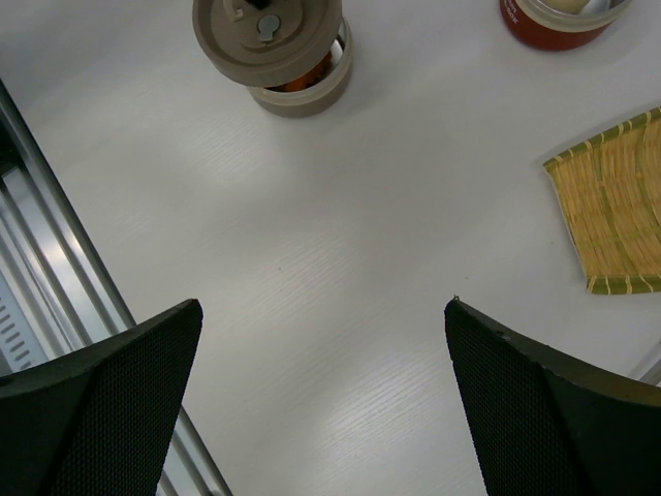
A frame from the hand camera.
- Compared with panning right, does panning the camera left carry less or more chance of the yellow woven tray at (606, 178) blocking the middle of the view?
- less
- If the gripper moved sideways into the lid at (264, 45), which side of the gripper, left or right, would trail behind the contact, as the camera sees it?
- right
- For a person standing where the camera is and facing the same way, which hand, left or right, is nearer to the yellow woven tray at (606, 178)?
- right
